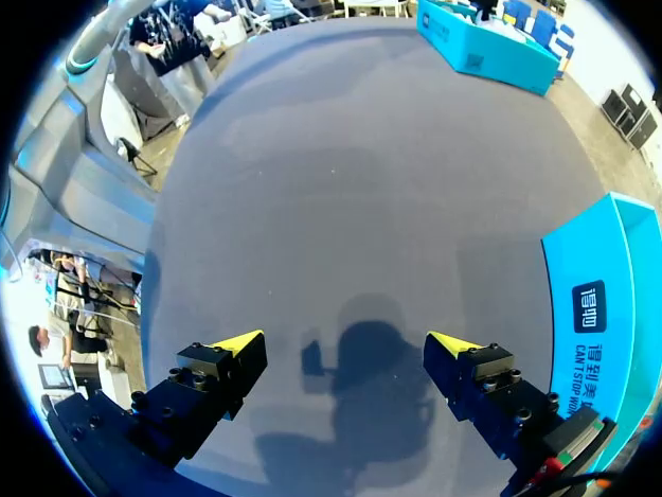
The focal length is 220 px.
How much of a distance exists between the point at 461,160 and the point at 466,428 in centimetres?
35.1

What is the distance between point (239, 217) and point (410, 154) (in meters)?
0.248

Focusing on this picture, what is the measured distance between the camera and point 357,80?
0.344 metres

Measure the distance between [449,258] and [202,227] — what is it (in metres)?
0.337

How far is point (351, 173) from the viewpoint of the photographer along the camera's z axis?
276 millimetres

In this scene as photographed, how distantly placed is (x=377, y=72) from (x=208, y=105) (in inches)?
16.43

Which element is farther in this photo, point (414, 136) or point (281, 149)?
point (281, 149)

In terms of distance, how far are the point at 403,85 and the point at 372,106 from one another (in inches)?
3.90

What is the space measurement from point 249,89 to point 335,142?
0.317 m

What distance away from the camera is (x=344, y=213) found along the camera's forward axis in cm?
26.1

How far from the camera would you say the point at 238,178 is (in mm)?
310

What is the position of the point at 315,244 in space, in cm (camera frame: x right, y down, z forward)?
(-1.8, -0.5, 25.6)

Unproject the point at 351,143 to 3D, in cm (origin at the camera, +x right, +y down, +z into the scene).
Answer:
(2.7, -15.0, 29.2)

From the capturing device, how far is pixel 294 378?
0.214m

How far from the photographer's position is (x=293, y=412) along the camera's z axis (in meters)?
0.202

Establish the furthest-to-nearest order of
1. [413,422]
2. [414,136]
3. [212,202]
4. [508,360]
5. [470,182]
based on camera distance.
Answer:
[212,202]
[414,136]
[470,182]
[413,422]
[508,360]

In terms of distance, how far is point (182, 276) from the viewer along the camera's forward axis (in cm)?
27.9

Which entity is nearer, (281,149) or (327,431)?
(327,431)

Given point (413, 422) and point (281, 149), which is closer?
point (413, 422)

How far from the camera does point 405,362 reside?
20.0 cm

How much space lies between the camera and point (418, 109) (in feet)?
0.971

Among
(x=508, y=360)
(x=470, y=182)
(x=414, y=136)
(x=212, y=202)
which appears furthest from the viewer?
(x=212, y=202)

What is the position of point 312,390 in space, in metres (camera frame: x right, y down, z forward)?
(-0.022, 0.154, 0.207)
